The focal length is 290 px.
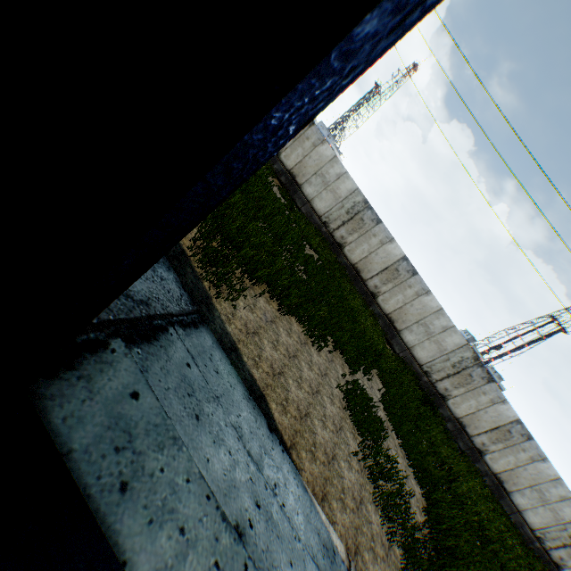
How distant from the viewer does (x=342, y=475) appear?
573cm

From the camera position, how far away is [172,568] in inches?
81.7

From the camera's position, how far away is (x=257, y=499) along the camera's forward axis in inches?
127

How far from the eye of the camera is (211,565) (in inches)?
90.4

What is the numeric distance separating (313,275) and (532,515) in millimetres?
19374

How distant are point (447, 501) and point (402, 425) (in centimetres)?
228

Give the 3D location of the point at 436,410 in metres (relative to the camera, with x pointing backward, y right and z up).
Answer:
(-15.44, 8.18, -6.78)

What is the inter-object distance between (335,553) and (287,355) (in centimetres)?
346

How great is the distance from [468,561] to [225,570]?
9.17m

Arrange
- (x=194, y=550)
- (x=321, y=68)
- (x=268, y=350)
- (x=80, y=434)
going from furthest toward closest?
1. (x=268, y=350)
2. (x=194, y=550)
3. (x=80, y=434)
4. (x=321, y=68)

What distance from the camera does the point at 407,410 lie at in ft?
36.9

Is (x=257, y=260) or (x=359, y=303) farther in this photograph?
(x=359, y=303)

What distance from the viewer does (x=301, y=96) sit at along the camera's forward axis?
2.70 ft

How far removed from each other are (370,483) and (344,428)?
3.97ft

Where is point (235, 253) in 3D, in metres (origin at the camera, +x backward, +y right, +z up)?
(-7.50, -1.30, 0.83)

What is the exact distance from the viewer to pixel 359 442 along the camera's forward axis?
694cm

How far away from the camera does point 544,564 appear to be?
616 inches

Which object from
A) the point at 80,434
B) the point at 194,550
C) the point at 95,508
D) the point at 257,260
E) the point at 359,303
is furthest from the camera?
the point at 359,303

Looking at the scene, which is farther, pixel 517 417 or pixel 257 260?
pixel 517 417

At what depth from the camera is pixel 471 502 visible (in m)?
10.7

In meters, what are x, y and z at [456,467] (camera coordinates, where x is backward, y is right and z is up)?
(-12.20, 7.30, -7.76)

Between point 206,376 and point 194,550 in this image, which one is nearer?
point 194,550

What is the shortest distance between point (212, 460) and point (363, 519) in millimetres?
4366
